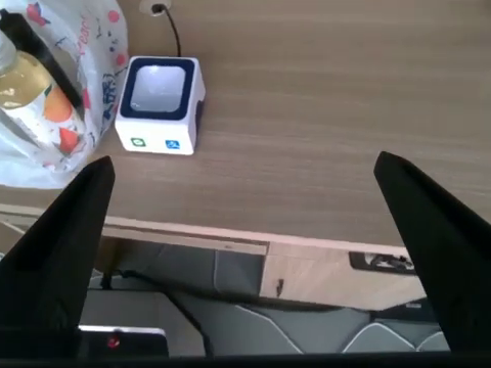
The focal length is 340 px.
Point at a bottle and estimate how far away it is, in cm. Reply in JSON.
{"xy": [18, 85], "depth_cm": 32.9}
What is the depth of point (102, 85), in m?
0.428
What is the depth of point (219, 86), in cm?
49.0
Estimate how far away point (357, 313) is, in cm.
98.8
